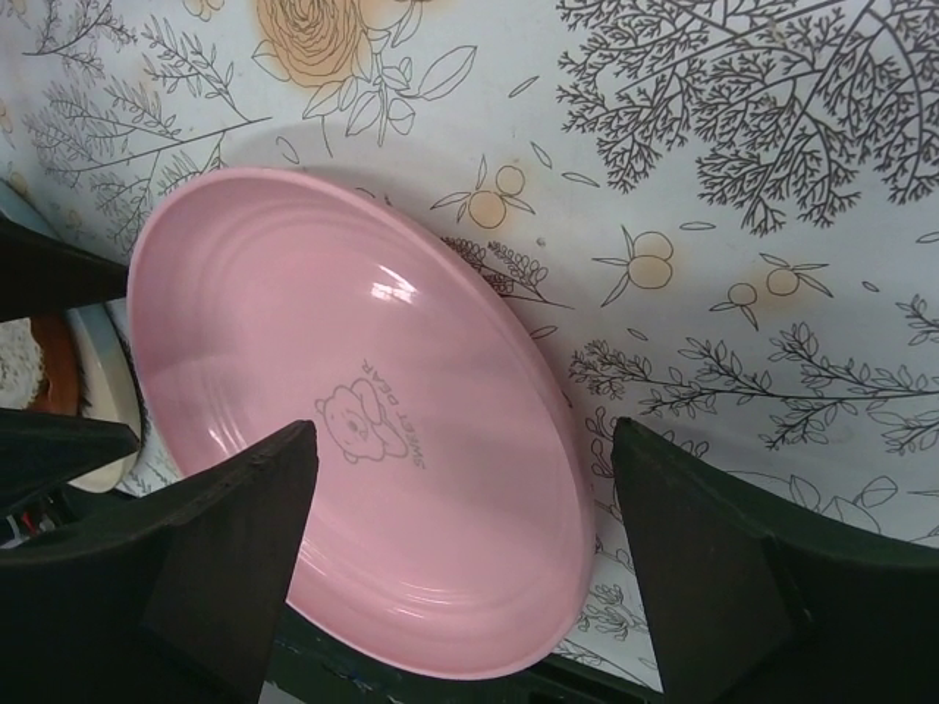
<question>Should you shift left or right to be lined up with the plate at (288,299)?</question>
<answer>Left</answer>
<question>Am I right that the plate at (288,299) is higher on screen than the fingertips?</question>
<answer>Yes</answer>
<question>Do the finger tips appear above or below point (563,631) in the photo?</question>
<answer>Above</answer>
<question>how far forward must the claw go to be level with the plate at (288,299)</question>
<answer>0.069 meters</answer>
